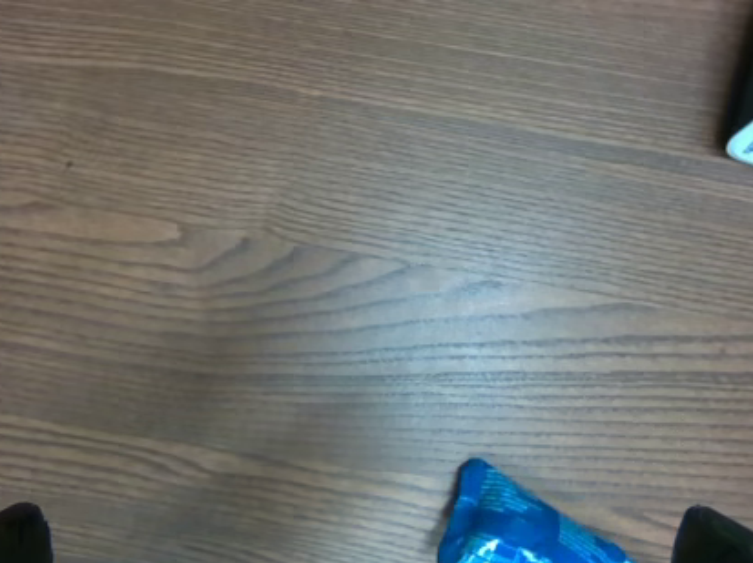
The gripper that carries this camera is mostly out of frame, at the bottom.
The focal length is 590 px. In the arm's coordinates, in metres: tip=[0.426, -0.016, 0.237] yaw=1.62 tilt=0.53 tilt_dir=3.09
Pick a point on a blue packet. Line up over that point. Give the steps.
Blue packet: at (511, 540)
Where the gripper would land: (326, 420)
Error right in the image ≈ 0.097 m
Error up in the image ≈ -0.060 m
Image right, in the arm's axes = (cos(yaw), sin(yaw)) = (cos(1.62), sin(1.62)) = (-0.049, 0.999)
Image up, in the arm's axes = (-sin(yaw), cos(yaw)) = (-0.999, -0.049)
Move = error right · image right + error up · image up = 0.097 · (-0.049, 0.999) + (-0.060) · (-0.999, -0.049) = (0.055, 0.100) m
Target = tip + move = (0.426, -0.016) + (0.055, 0.100) = (0.481, 0.084) m
Distance to move = √(0.055² + 0.100²) = 0.114 m
Lined up already (within 0.02 m)? 0.114 ≥ 0.02, so no
